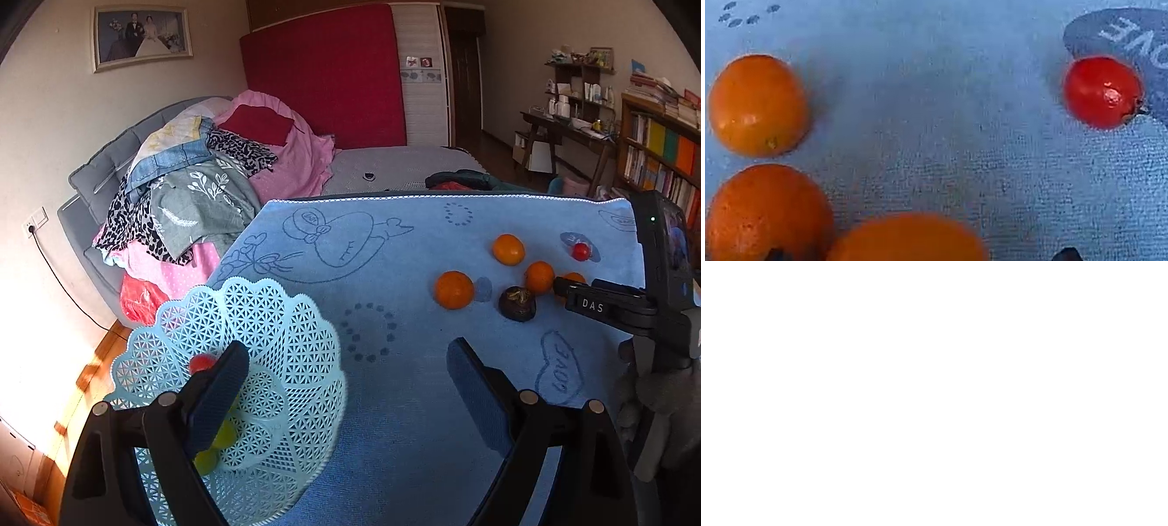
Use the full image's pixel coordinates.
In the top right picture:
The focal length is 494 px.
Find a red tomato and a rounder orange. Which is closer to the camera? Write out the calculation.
Red tomato: at (1102, 91), depth ≈ 15.3 cm
Rounder orange: at (766, 222), depth ≈ 12.2 cm
Depths: 12.2 < 15.3
Closer: rounder orange
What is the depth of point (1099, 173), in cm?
15.3
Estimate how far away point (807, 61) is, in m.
0.217
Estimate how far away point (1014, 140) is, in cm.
16.8
